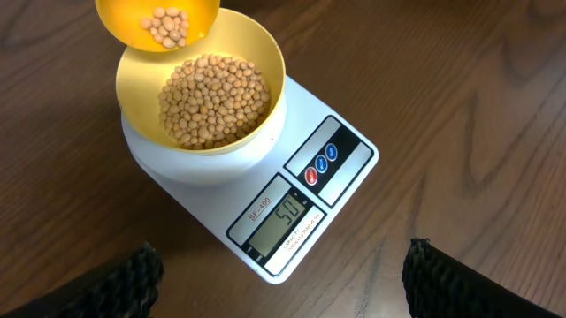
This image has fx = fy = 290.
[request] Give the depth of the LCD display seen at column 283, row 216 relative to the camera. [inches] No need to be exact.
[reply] Approximately 9in
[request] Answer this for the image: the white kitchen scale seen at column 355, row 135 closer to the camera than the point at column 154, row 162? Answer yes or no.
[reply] No
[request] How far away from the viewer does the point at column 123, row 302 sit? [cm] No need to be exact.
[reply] Approximately 8cm
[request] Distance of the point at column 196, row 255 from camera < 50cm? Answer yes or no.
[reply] Yes
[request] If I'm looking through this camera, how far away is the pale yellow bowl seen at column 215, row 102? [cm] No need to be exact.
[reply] Approximately 23cm
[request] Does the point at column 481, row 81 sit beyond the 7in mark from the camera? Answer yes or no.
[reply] Yes
